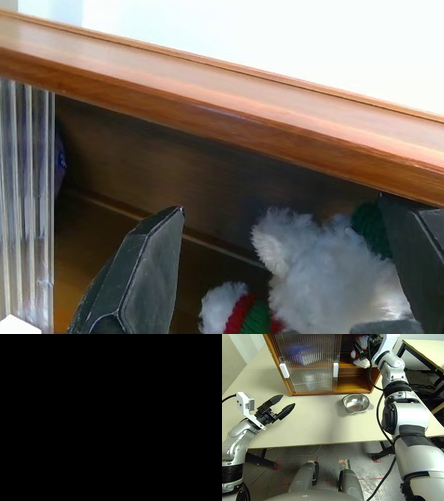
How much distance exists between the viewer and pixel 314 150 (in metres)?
0.11

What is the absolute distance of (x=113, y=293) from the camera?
72 millimetres

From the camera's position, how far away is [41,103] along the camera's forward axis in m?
0.16

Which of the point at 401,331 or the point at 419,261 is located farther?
the point at 419,261

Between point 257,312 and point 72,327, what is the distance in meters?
0.16

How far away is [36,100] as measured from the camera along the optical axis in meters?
0.16

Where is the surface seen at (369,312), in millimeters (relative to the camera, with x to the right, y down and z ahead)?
(56, 54, 131)

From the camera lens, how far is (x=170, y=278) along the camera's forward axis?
97mm

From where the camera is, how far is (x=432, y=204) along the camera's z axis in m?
0.10

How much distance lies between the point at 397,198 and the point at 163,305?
0.07 metres

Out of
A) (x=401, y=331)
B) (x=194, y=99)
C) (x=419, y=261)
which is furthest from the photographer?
(x=194, y=99)

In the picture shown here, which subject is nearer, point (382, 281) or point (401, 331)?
point (401, 331)

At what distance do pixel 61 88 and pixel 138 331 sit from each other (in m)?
0.10

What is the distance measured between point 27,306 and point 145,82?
0.15 m

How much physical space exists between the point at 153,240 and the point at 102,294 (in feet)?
0.07

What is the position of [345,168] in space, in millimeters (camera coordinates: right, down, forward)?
(36, 0, 105)

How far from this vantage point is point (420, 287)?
0.08m

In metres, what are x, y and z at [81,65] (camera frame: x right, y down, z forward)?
(-0.051, -0.037, 0.136)

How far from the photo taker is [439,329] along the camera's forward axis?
0.237ft

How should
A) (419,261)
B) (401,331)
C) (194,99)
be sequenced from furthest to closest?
(194,99), (419,261), (401,331)

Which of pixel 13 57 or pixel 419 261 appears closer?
pixel 419 261

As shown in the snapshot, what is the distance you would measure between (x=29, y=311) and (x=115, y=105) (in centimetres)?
13.8

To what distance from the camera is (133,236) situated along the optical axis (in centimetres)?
9.1
